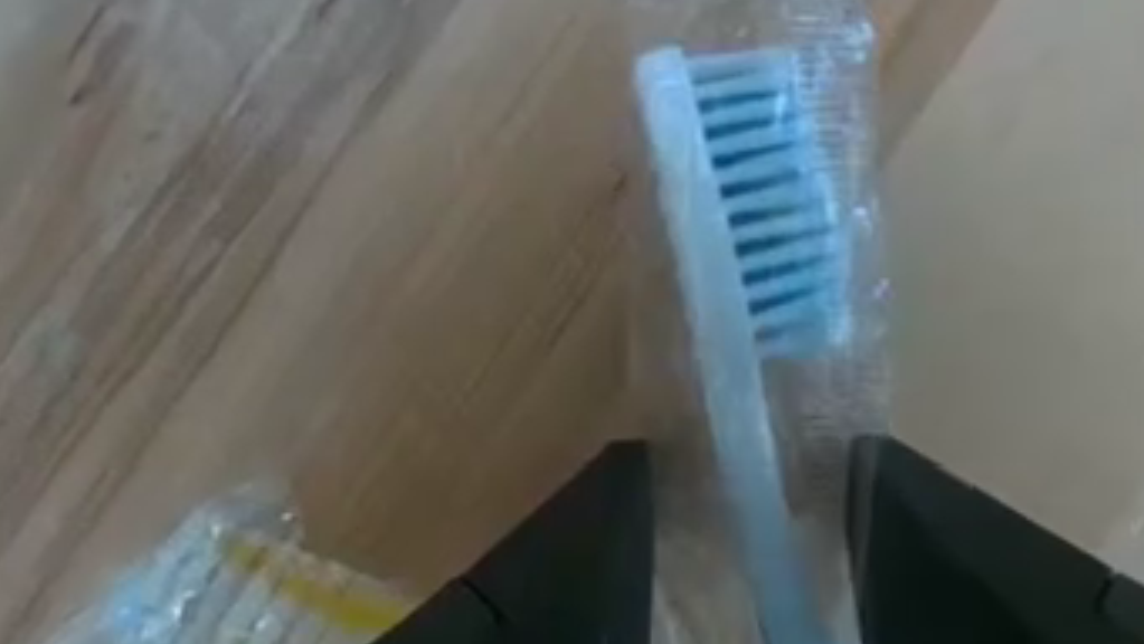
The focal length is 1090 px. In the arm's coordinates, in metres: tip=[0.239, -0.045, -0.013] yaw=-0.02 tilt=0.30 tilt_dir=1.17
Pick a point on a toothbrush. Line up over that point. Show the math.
Toothbrush: pixel (729, 125)
Where the gripper would land: (758, 465)
Gap right in the image: about -0.004 m
Gap up in the image: about 0.034 m
Image right, in the arm's axes = (cos(yaw), sin(yaw)) = (cos(-0.02), sin(-0.02)) = (1.000, -0.020)
Image up, in the arm's axes = (-sin(yaw), cos(yaw)) = (0.020, 1.000)
Move = gap right * image right + gap up * image up = -0.004 * (1.000, -0.020) + 0.034 * (0.020, 1.000) = (-0.003, 0.034) m
Goal = tip + move = (0.239, -0.045) + (-0.003, 0.034) = (0.236, -0.011) m
Distance to move = sqrt((-0.003)^2 + 0.034^2) = 0.034 m
Lined up before moving (within 0.02 m)? 0.034 >= 0.02, so no
